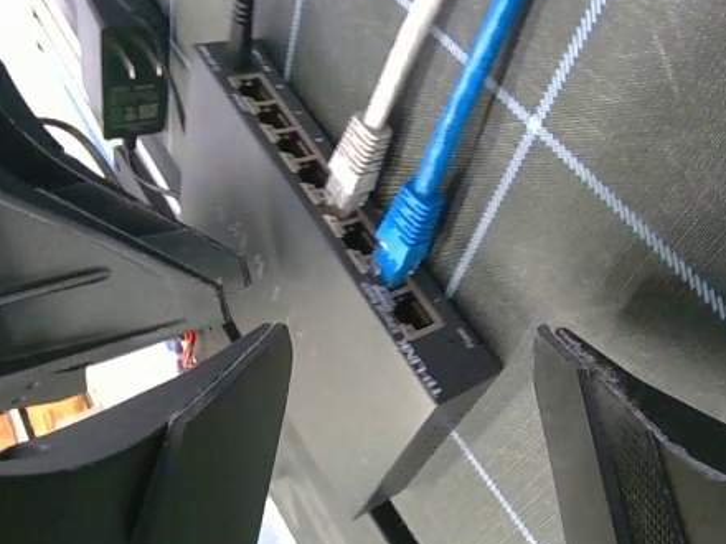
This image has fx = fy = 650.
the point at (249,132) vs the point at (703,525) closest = the point at (703,525)
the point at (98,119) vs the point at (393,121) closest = the point at (393,121)
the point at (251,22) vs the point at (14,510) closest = the point at (14,510)
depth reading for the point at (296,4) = 21.8cm
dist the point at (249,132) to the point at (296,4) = 4.6cm
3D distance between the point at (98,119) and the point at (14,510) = 34.2cm
